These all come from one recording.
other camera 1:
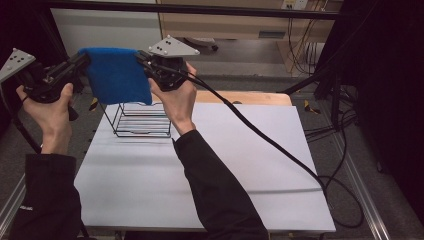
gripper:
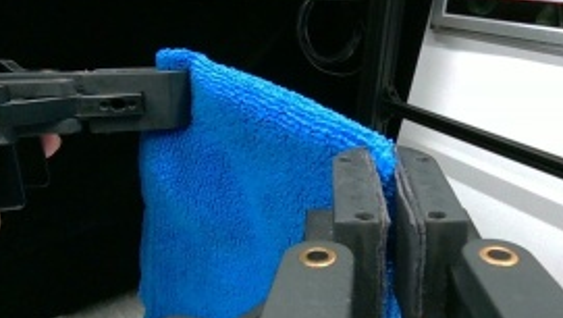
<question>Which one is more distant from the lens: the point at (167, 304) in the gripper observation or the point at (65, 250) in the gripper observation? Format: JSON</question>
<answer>{"answer": "point at (65, 250) in the gripper observation"}</answer>
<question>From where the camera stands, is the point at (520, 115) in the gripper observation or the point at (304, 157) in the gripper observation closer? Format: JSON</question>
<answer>{"answer": "point at (304, 157) in the gripper observation"}</answer>
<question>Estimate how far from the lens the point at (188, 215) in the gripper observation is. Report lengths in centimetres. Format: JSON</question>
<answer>{"answer_cm": 20.2}</answer>
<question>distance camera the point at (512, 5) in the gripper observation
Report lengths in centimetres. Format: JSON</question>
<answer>{"answer_cm": 122.2}</answer>
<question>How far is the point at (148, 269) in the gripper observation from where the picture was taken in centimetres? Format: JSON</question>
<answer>{"answer_cm": 23.5}</answer>
